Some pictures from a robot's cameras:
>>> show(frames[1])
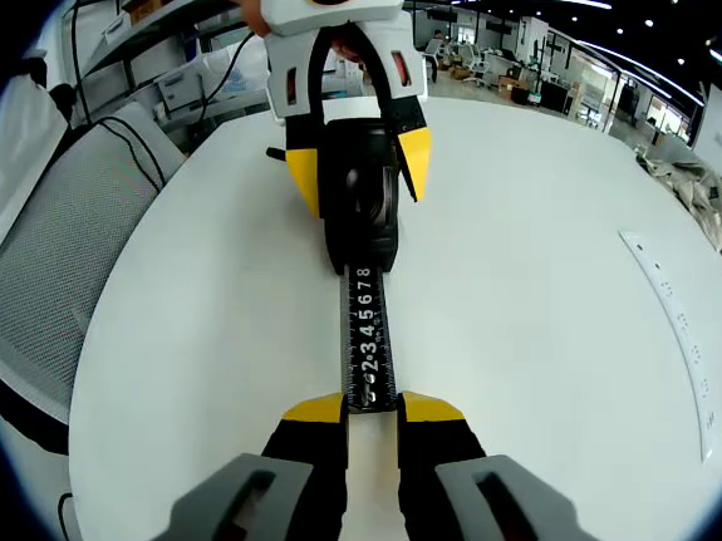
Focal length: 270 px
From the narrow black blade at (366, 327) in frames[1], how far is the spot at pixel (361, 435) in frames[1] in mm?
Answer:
57 millimeters
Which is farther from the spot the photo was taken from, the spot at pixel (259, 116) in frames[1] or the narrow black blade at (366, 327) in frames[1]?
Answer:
The spot at pixel (259, 116) in frames[1]
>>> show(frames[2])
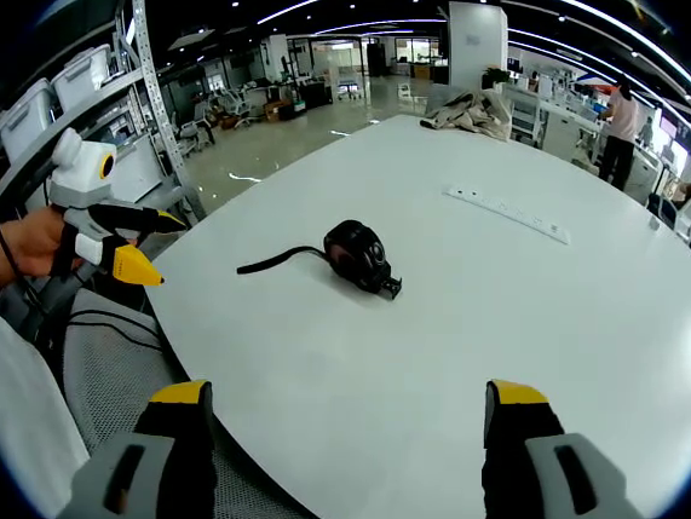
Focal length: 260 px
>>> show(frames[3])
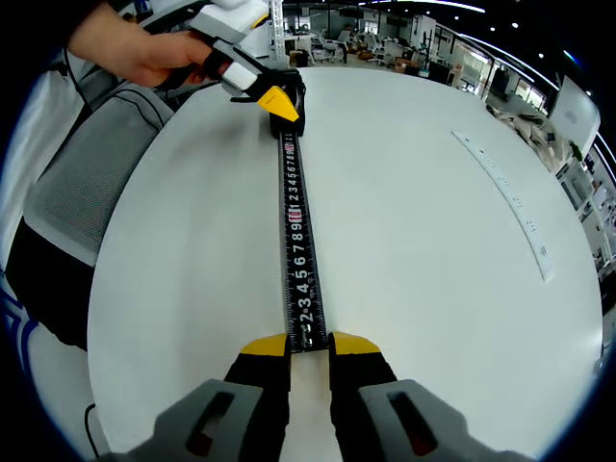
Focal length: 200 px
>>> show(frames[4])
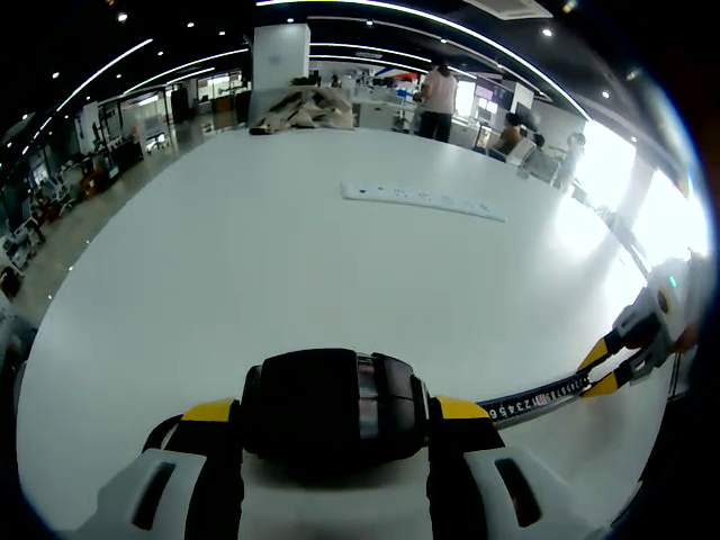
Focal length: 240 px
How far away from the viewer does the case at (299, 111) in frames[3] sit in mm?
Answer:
208 millimeters
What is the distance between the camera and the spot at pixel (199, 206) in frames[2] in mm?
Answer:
930 millimeters
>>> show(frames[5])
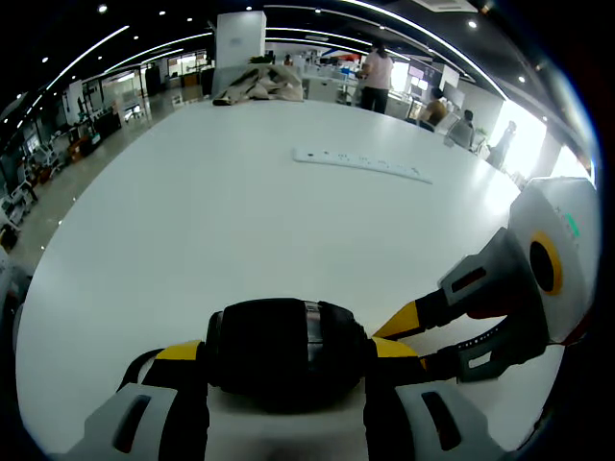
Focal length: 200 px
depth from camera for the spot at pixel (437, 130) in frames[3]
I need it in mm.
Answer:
269 millimeters
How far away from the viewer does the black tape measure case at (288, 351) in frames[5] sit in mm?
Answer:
63 millimeters
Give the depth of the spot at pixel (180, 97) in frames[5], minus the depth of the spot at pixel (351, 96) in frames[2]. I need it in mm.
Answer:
-1387 millimeters
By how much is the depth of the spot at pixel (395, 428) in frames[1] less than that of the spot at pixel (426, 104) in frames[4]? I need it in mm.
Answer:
1964 millimeters
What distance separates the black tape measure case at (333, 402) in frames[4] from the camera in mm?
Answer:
67 millimeters
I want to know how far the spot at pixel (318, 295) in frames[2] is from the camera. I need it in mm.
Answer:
361 millimeters
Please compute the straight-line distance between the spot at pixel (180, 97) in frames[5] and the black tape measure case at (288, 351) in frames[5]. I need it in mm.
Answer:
5540 millimeters
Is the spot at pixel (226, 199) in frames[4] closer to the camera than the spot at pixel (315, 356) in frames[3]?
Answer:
No
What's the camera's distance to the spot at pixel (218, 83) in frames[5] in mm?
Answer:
746 millimeters
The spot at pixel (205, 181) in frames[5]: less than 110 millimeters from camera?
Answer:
No
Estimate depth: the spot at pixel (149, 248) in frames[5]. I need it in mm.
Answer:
185 millimeters
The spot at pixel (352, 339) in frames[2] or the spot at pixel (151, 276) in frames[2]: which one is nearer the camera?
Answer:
The spot at pixel (151, 276) in frames[2]
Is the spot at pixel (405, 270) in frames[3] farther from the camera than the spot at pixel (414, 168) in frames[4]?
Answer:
No
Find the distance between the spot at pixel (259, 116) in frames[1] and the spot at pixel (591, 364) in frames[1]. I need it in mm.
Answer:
618 millimeters
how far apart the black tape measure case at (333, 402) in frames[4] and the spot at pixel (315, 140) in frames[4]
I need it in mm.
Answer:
660 millimeters
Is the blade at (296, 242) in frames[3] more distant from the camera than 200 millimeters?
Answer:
No
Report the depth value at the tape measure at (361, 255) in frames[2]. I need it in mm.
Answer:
314 millimeters
